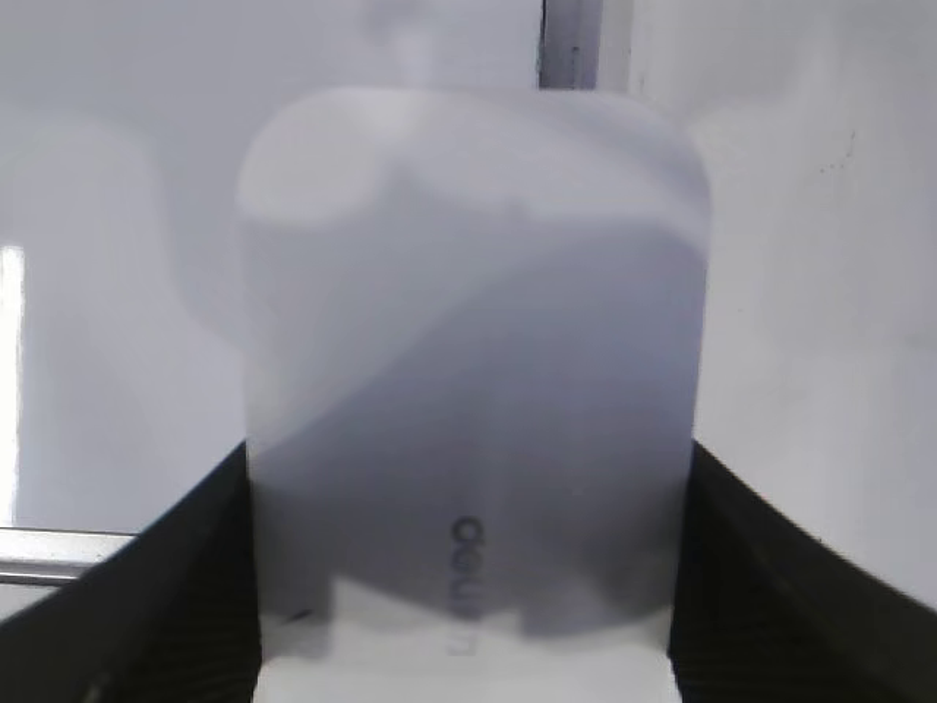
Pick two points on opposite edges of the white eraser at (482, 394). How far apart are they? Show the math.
True size: about 6.7 cm
Edge pixels: (246, 394), (694, 394)
Size in pixels = 694 - 246 = 448 px
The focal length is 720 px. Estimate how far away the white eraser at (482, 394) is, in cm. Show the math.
Distance = focal length * true size / size in pixels = 720 * 6.7 / 448 = 10.8 cm
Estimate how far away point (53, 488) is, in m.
0.250
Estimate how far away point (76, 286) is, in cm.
24.6
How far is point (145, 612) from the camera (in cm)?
7.0
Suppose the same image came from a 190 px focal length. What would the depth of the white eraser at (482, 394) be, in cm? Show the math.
Distance = focal length * true size / size in pixels = 190 * 6.7 / 448 = 2.8 cm
